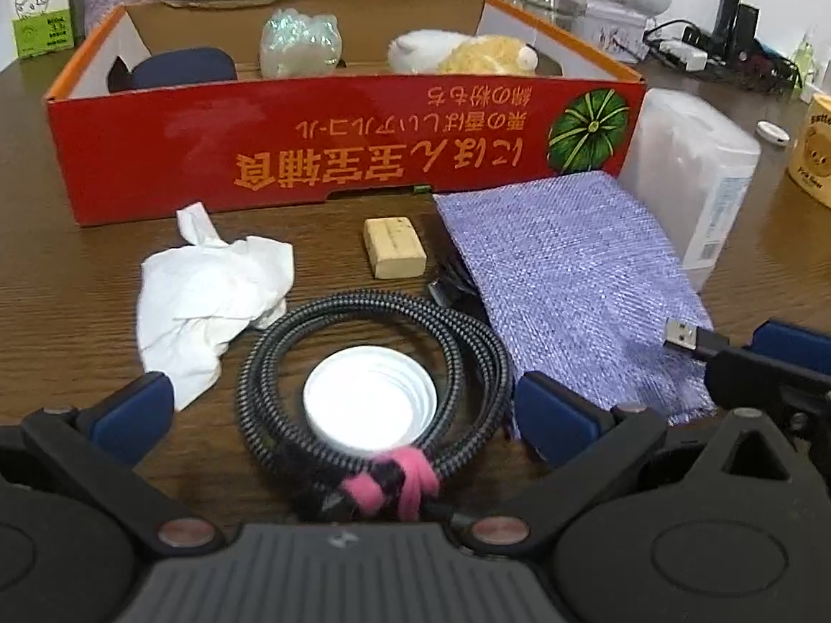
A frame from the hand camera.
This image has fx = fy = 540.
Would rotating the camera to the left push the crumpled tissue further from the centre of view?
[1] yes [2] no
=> 2
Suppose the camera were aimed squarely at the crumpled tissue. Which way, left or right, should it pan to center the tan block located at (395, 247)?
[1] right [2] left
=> 1
